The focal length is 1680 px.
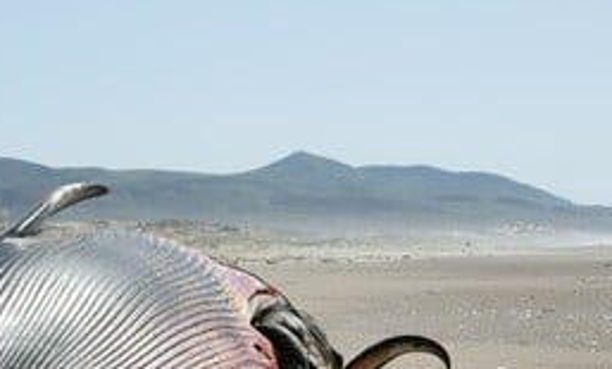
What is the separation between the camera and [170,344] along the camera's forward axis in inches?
233

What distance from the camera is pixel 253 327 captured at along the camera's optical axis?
21.7ft

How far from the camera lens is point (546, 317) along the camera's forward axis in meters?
16.6

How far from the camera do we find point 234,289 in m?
6.70

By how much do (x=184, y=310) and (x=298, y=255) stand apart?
34301 millimetres

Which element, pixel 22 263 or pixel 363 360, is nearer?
pixel 22 263

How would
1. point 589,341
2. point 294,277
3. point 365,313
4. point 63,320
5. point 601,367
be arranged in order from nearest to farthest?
1. point 63,320
2. point 601,367
3. point 589,341
4. point 365,313
5. point 294,277

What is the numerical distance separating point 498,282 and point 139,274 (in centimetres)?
1973

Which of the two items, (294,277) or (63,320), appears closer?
(63,320)

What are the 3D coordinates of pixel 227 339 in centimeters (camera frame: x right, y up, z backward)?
(-29, -58, -629)

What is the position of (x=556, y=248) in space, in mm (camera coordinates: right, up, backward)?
(7202, -1875, -49249)

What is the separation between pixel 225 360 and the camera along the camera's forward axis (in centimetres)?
619

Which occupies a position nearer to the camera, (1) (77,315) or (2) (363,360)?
(1) (77,315)

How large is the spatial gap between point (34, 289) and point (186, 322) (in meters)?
0.70

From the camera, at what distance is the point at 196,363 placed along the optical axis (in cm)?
599

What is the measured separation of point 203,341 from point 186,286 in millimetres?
298

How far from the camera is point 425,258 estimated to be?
3956 cm

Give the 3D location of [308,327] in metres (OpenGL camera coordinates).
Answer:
(0.01, -0.59, -6.89)

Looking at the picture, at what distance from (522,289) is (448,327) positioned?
767 cm

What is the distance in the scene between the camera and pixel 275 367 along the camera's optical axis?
21.6ft

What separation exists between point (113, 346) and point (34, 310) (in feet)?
1.00

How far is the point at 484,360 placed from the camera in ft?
38.4

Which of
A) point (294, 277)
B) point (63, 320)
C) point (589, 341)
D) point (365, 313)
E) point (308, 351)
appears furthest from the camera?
point (294, 277)
